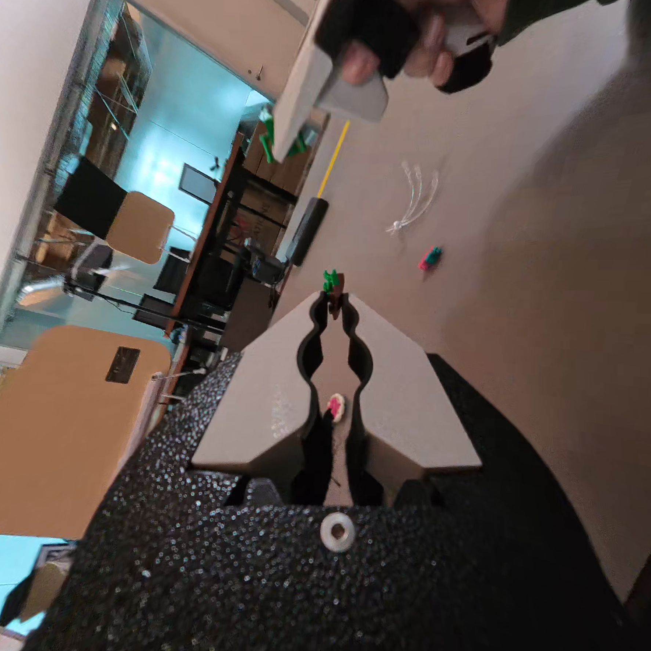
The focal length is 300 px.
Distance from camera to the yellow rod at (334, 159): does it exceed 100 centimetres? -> no
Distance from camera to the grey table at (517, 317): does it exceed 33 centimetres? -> no
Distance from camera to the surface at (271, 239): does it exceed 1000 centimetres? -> no
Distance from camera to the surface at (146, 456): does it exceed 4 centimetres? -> yes
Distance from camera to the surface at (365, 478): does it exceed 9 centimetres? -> yes
